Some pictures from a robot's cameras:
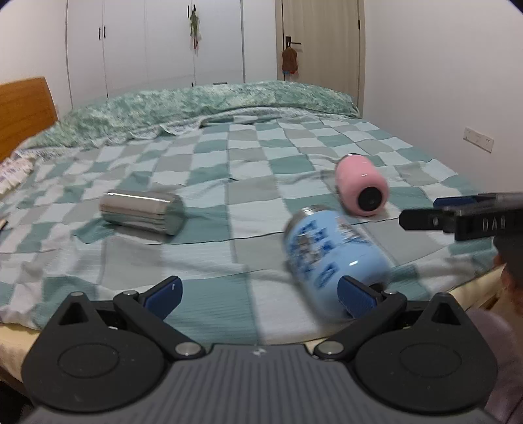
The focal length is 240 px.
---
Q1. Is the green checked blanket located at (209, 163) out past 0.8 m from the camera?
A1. no

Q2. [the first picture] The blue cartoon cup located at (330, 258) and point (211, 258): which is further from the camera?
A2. point (211, 258)

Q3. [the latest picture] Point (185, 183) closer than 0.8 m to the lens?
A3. yes

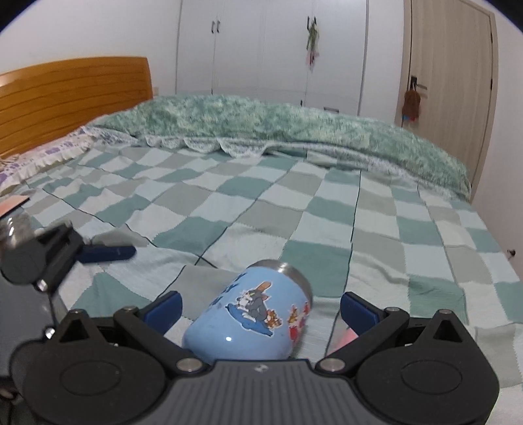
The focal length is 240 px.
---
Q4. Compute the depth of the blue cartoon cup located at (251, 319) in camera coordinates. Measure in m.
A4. 0.171

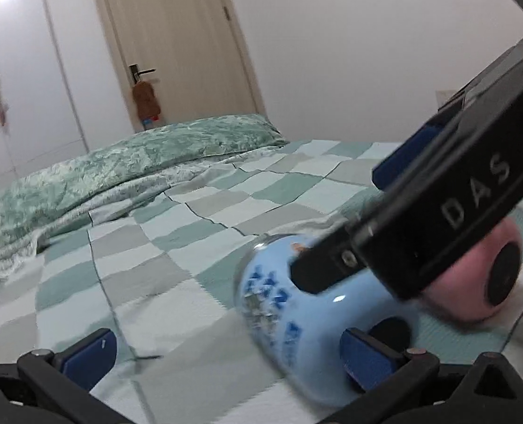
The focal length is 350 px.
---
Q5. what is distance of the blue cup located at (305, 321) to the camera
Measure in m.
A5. 0.168

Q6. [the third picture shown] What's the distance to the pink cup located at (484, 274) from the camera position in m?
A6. 0.185

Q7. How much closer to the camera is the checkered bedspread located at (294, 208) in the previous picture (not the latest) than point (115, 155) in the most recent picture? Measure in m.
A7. 0.380

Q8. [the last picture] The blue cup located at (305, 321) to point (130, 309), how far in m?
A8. 0.240

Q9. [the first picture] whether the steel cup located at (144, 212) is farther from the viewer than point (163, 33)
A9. no

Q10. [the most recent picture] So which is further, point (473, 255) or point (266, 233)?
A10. point (266, 233)

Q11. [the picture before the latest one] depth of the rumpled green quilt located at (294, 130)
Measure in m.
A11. 0.798

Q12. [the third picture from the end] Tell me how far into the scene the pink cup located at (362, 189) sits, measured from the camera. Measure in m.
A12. 0.361

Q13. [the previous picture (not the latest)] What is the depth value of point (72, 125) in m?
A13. 1.065

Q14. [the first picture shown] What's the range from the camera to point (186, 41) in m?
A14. 1.669

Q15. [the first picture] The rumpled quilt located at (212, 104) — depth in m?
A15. 0.980

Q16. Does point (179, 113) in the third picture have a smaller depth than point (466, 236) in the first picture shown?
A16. no

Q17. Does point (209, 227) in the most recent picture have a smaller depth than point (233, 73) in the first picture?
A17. yes

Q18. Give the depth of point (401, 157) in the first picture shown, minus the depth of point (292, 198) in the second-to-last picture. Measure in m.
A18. 0.083

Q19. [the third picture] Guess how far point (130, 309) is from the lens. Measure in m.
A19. 0.340

